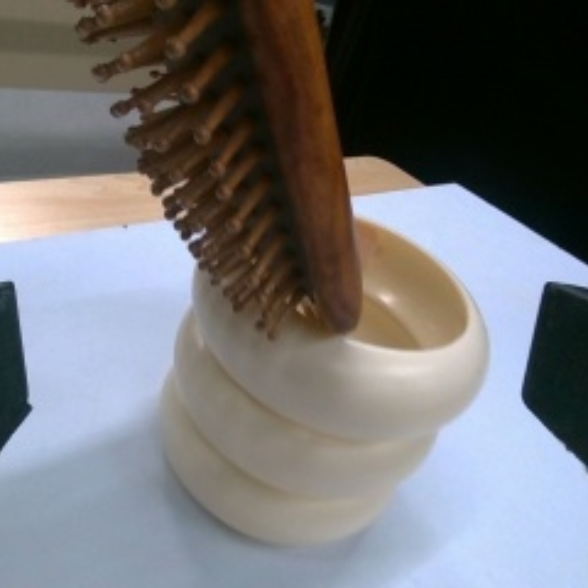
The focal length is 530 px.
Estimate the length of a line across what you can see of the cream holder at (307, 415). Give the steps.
Actual size ≈ 12.6 cm
Edges: (201, 501), (409, 243)
Size in the image = sqrt((409 - 201)^2 + (501 - 243)^2) = 331 px
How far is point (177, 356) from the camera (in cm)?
19.6
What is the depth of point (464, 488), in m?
0.25
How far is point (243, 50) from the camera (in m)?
0.07
